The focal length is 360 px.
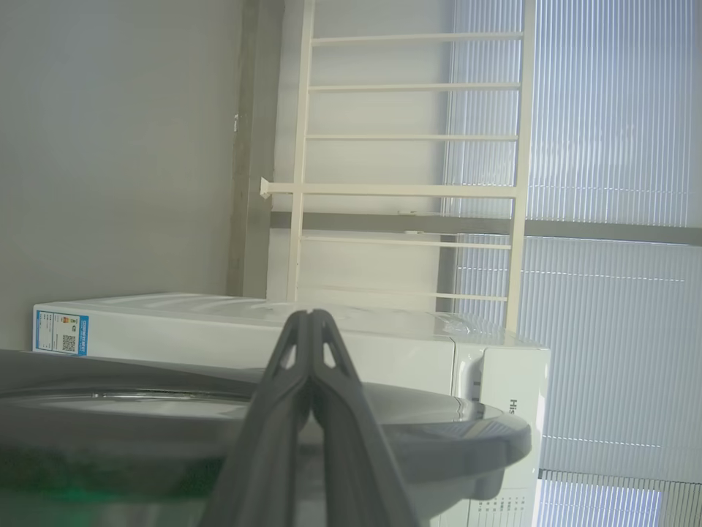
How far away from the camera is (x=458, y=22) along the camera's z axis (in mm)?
1058

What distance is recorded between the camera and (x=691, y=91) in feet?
3.431

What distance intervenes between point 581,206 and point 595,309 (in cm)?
30.6

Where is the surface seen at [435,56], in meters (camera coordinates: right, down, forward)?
(0.248, -0.605, 1.050)

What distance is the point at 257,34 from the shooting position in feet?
3.169

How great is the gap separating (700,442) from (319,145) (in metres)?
1.448

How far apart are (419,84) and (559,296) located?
29.45 inches

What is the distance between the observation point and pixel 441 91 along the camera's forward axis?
1050 mm

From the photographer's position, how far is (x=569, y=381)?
1.120 metres

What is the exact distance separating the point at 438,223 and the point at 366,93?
44.1 cm

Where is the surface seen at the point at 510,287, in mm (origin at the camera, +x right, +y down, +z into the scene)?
(428, 64, 1004)

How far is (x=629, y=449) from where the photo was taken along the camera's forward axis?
3.686 ft

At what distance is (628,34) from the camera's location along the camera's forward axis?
3.436 ft

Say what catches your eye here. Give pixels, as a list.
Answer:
- pale railing [407, 190]

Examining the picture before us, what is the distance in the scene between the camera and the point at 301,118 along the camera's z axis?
1.073 m
